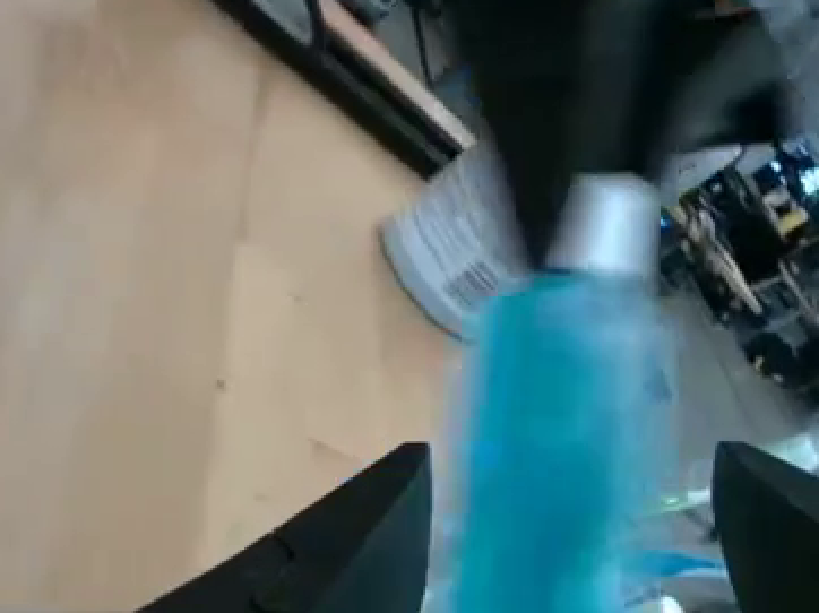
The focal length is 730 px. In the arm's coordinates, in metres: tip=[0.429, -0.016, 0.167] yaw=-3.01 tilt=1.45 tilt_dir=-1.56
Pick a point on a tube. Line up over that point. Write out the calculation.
Tube: at (555, 478)
Going straight down, the gripper lands: below the picture
Gap right in the picture ≈ 0.010 m
Gap up in the picture ≈ 0.016 m
Picture right, in the arm's axes = (cos(yaw), sin(yaw)) = (cos(-3.01), sin(-3.01)) = (-0.991, -0.131)
Picture up, in the arm's axes = (-sin(yaw), cos(yaw)) = (0.131, -0.991)
Move = gap right × picture right + gap up × picture up = 0.010 × (-0.991, -0.131) + 0.016 × (0.131, -0.991) = (-0.008, -0.017) m
New position = tip + move = (0.429, -0.016) + (-0.008, -0.017) = (0.421, -0.033) m
Length of the move = √((-0.008)² + (-0.017)²) = 0.019 m
Lined up before moving (within 0.02 m)? 0.019 < 0.02, so yes
